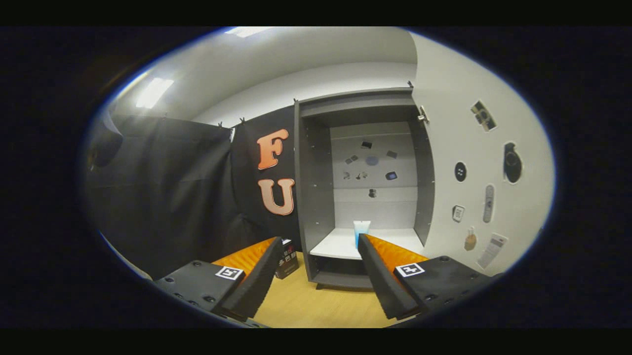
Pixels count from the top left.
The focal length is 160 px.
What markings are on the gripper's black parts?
Black-and-white square tags
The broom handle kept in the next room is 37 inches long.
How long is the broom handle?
37 inches
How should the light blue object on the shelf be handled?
Grip it gently from both sides and lift it clear of the shelf before pulling it out.
How far is it from the gray cabinet at (316,197) over to pixel (201,221)? A rough figure will do. Tell me briefly.
I get 0.96 metres.
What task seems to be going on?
Placing or picking up an item at a shelf
When you look at this picture and think about how far things are from the camera, which would you say is nearer, pixel (278,277) or pixel (310,224)? Tell me briefly.
Pixel (310,224), I think.
Does the camera see pixel (184,198) at a greater distance than the gray cabinet at (316,197)? (Y/N)
Y
